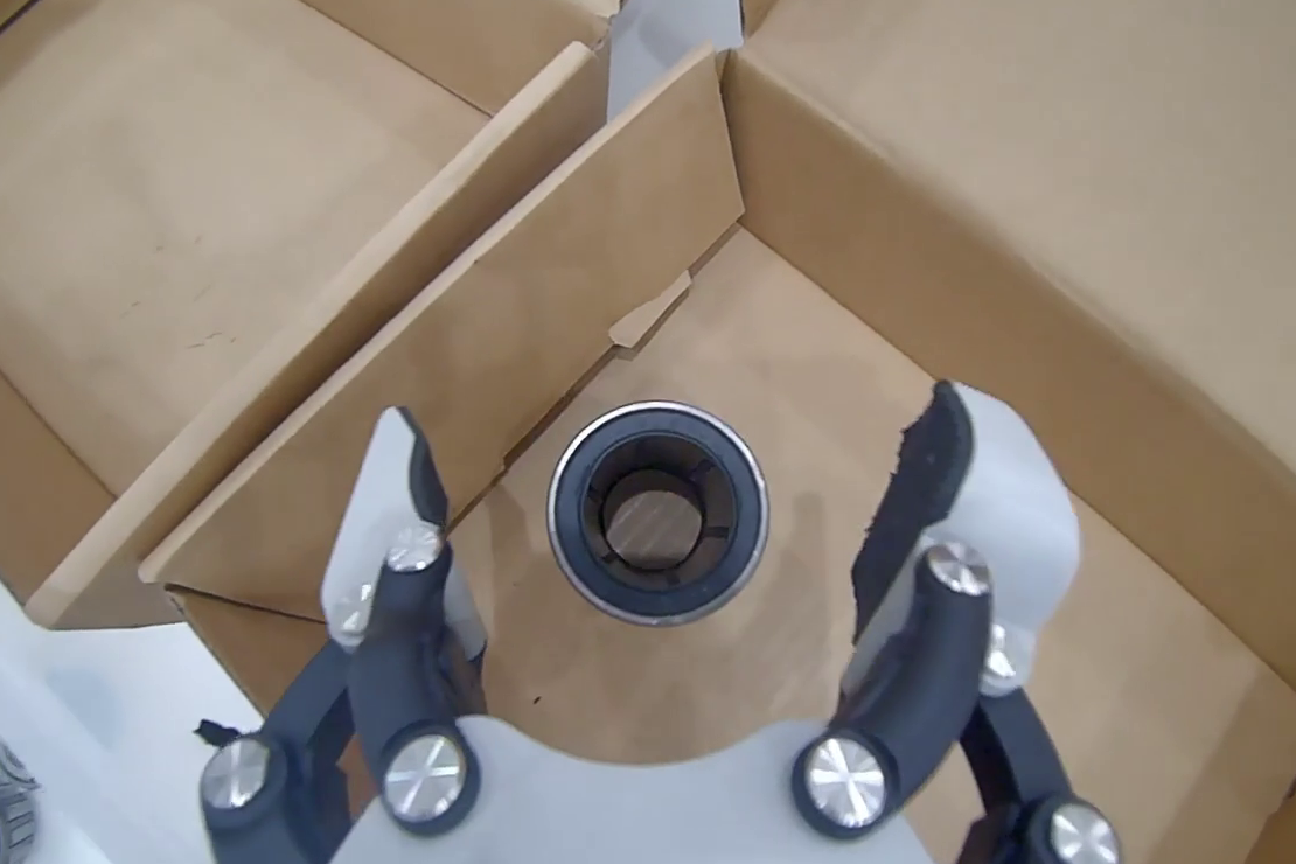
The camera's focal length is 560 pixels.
Looking at the picture, what's the actual width of the upright bearing sleeve at (657, 603)? Answer in cm. Return JSON. -> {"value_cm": 5.0}
From the camera, how far is the upright bearing sleeve at (657, 603)? Answer in cm. Return JSON. -> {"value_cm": 11.9}
